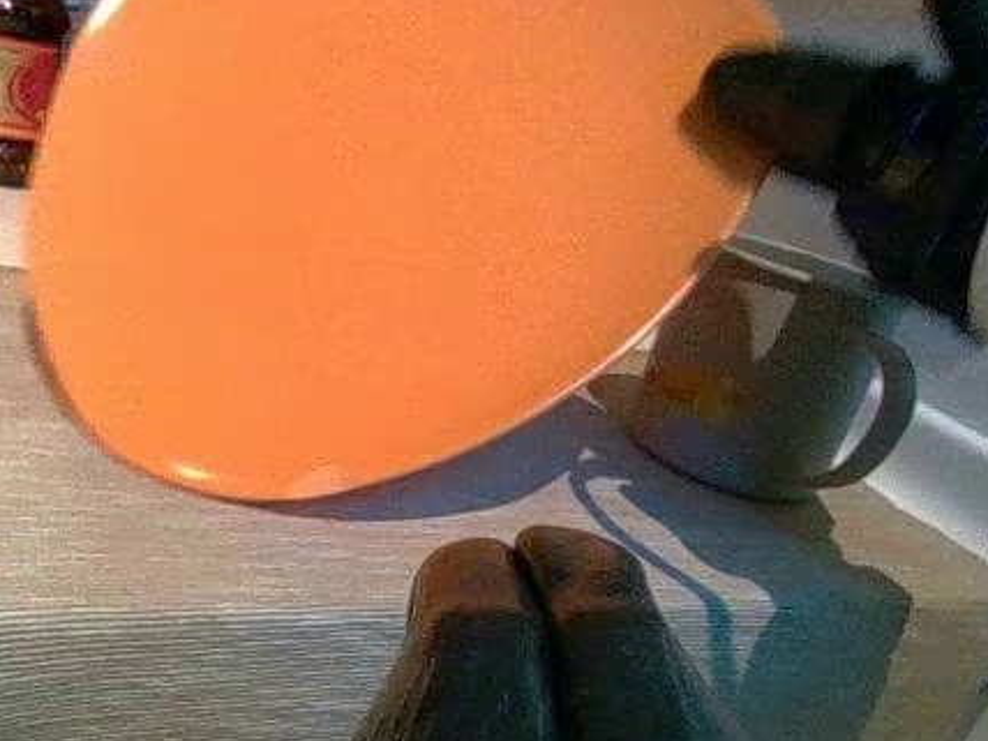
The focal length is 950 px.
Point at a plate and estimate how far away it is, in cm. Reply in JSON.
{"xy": [365, 192], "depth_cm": 28.1}
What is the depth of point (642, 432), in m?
0.347
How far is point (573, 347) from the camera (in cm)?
25.4
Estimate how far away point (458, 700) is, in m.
0.066
